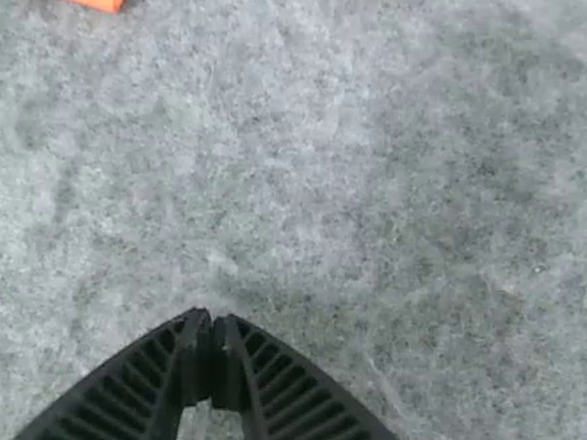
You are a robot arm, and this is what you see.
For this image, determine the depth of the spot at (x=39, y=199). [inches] Roughly 5.9in from the viewpoint.
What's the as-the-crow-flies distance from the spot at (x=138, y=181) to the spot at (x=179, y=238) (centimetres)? Straight line: 1.8cm.
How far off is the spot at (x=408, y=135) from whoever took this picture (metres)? It's roughly 0.165m from the lens.
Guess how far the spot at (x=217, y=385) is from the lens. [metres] About 0.124m.
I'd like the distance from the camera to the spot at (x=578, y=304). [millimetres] It's about 165mm away.
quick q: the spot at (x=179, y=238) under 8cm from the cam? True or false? false
